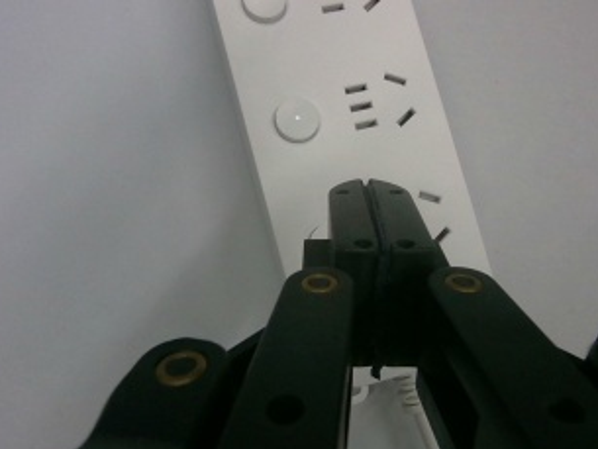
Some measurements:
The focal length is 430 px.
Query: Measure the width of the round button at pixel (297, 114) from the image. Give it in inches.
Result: 0.6 in
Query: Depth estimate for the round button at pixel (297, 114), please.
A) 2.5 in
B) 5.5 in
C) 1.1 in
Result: B)
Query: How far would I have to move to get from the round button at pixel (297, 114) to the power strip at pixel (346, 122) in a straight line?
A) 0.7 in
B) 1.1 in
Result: A)
